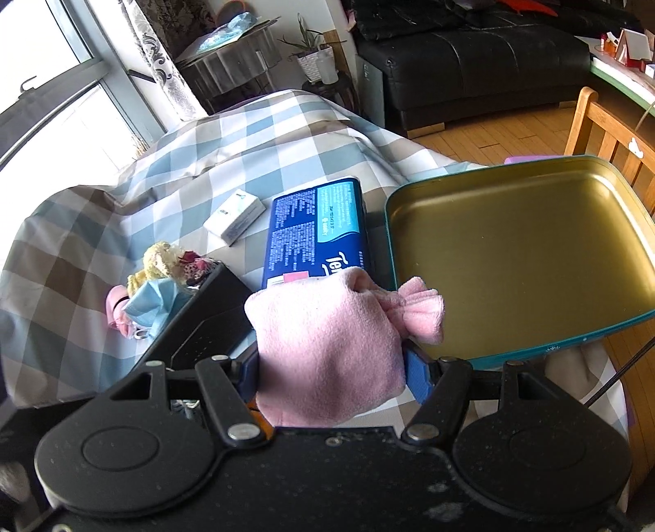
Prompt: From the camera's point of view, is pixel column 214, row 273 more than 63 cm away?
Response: No.

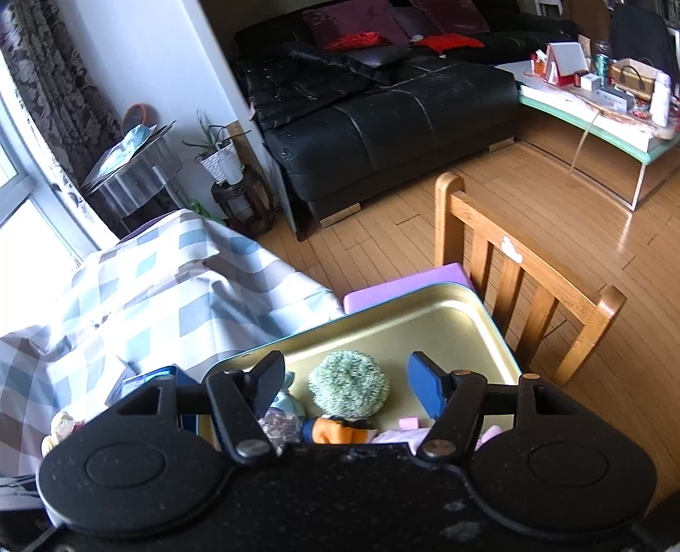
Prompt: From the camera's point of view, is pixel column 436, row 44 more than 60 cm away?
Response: Yes.

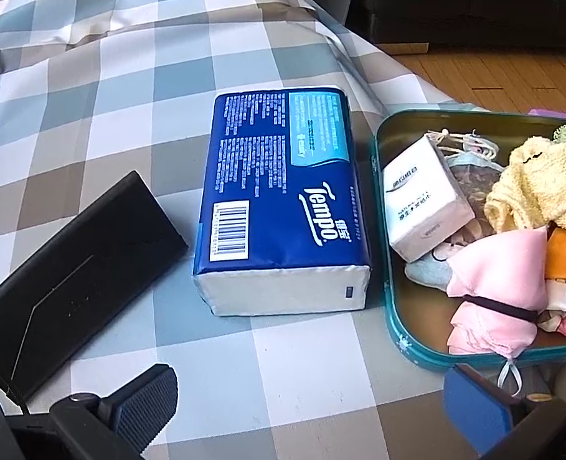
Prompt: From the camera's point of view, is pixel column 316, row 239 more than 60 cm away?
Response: No.

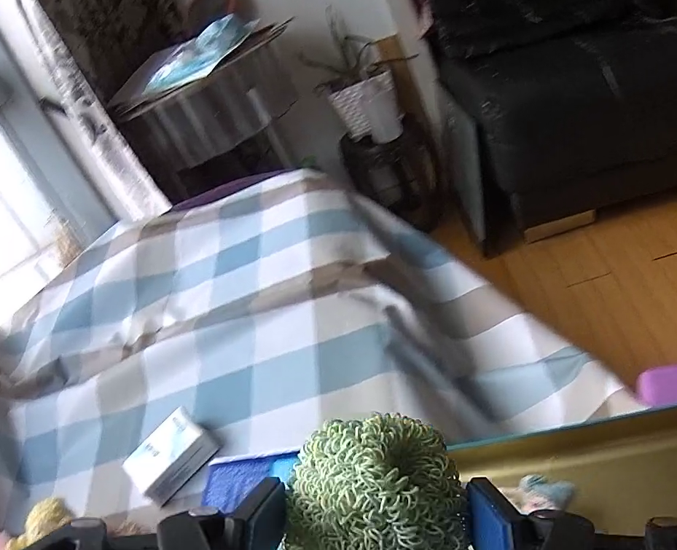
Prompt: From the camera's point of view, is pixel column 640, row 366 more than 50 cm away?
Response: Yes.

